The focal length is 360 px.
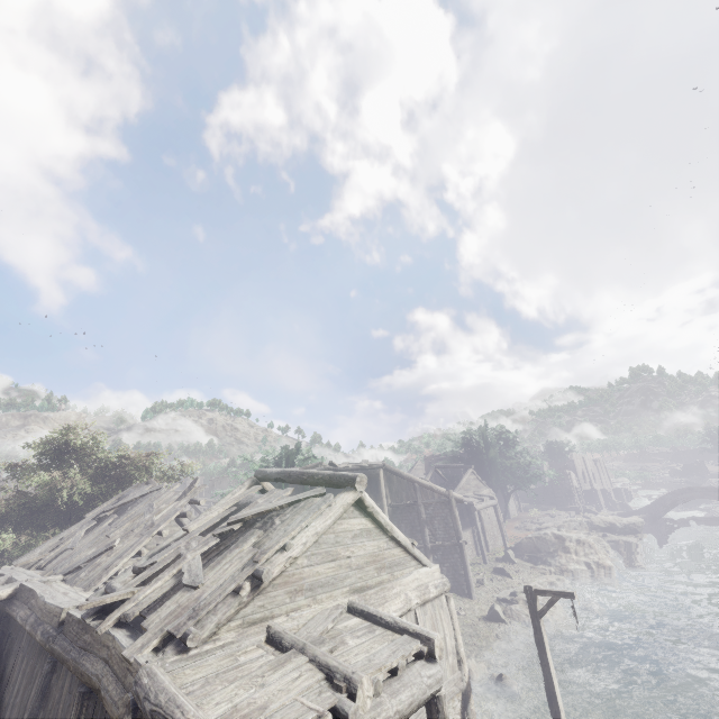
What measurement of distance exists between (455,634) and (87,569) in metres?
11.8

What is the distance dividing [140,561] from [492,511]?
38.1 meters

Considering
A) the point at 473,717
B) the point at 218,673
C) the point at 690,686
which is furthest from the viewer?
the point at 690,686

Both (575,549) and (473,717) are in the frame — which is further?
(575,549)

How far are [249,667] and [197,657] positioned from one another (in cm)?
86

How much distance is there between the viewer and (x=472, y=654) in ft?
60.4

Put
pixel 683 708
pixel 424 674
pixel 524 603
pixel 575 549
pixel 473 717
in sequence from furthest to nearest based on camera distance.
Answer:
pixel 575 549 > pixel 524 603 > pixel 683 708 > pixel 473 717 > pixel 424 674

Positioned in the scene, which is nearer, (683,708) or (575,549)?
(683,708)

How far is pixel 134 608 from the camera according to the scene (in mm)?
6895

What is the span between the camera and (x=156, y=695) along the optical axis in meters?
4.89

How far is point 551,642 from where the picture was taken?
64.9ft

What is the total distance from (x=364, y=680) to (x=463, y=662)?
304 inches

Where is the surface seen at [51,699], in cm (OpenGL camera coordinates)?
(-616, -679, -718)

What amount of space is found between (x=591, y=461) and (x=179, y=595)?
299 ft

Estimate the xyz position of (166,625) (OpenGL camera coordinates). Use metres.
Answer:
(-3.28, -4.53, -6.12)

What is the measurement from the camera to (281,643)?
6.50 metres

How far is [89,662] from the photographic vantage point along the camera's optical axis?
6.49 meters

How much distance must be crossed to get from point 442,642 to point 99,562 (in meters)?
10.9

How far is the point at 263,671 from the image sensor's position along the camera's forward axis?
5691mm

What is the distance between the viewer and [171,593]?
7031 mm

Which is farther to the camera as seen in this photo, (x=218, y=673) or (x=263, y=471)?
(x=263, y=471)

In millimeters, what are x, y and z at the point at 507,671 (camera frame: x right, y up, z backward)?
(7057, -14891, -17172)

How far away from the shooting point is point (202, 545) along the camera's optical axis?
8.41 metres
